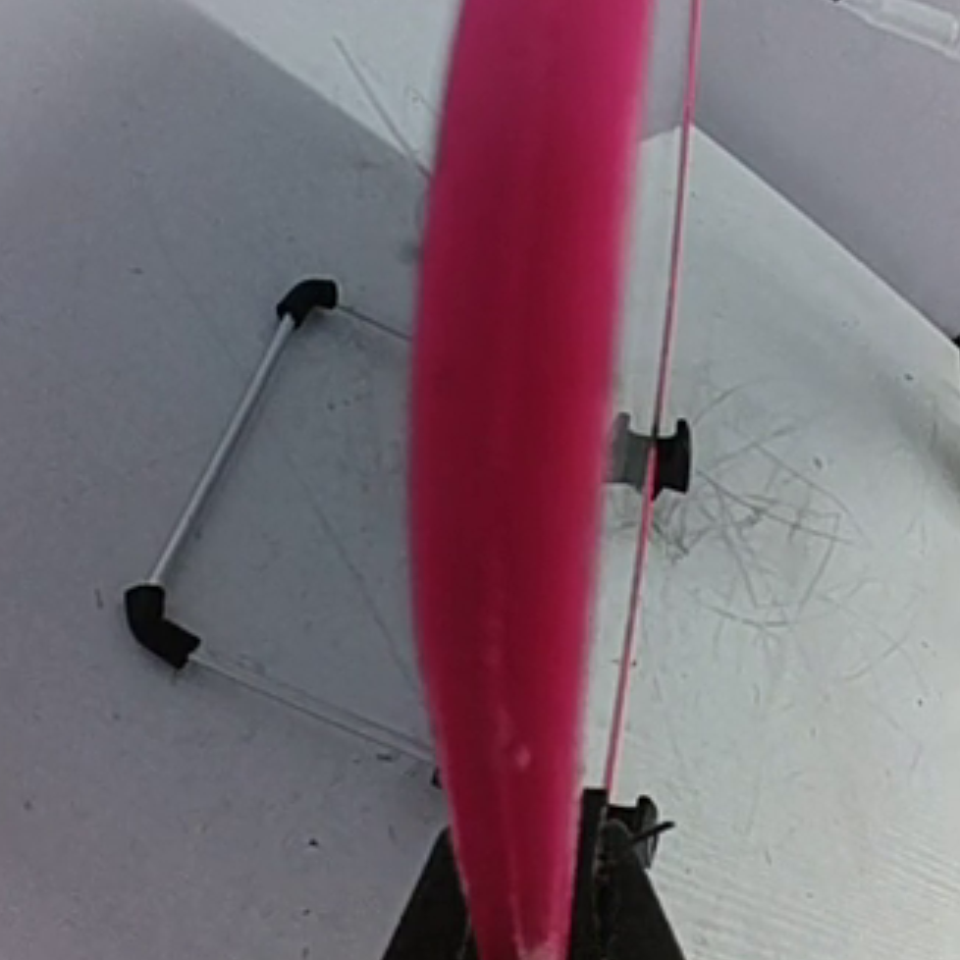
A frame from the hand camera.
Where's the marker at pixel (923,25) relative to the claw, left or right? right
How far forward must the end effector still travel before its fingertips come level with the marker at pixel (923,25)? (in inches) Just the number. 6.1
